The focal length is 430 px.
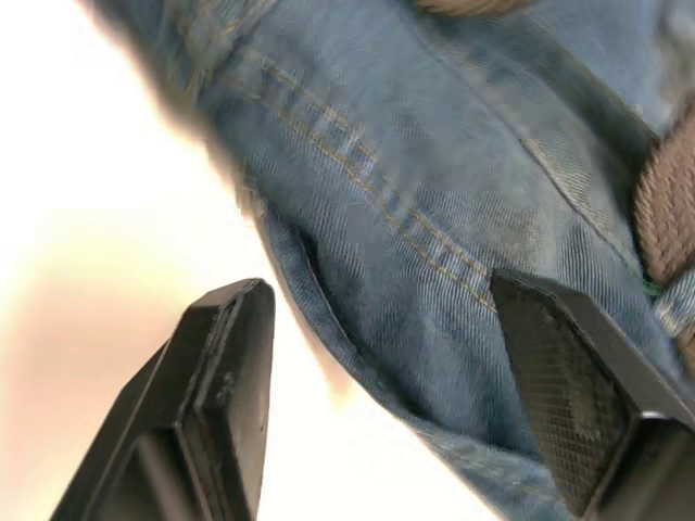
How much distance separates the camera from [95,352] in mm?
117

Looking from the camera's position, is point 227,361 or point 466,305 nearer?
point 227,361

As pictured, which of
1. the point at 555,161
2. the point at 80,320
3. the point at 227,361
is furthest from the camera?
the point at 555,161

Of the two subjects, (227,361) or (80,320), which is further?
(80,320)

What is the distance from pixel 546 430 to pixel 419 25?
0.517ft

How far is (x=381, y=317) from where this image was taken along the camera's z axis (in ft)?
0.459

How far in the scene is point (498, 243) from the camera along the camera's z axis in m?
0.150

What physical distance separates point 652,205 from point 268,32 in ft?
0.522

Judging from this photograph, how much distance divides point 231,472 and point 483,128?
0.495 feet

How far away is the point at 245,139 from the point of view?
0.135m

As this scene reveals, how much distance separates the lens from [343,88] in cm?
14.3

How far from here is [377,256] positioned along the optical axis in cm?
14.0

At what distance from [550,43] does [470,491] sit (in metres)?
0.189

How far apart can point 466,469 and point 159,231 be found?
126 millimetres

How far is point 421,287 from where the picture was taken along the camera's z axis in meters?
0.139

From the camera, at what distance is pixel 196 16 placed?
0.134m

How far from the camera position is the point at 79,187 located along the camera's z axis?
0.423ft

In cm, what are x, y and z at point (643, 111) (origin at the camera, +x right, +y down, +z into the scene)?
(13.9, -6.6, 19.6)

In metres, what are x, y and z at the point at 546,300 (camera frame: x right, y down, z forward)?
(0.036, 0.008, 0.075)

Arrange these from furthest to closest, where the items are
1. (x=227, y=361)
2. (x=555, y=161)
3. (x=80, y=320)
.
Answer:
1. (x=555, y=161)
2. (x=80, y=320)
3. (x=227, y=361)

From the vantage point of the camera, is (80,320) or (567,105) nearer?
(80,320)

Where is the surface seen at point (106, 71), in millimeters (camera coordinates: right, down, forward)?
(-78, -60, 140)

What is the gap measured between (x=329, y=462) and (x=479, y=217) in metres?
0.096
